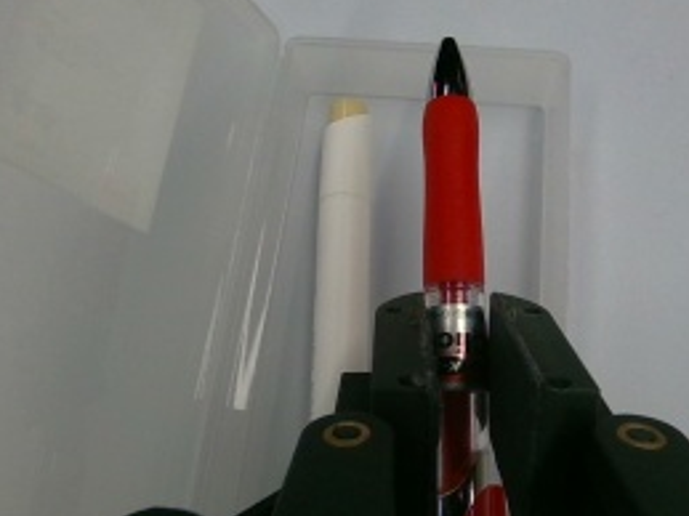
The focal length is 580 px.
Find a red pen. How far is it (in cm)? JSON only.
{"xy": [453, 184], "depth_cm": 9.2}
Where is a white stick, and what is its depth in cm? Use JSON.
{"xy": [341, 251], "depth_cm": 13.6}
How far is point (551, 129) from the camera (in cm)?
15.8
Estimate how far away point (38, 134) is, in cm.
9.6
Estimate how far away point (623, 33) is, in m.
0.166
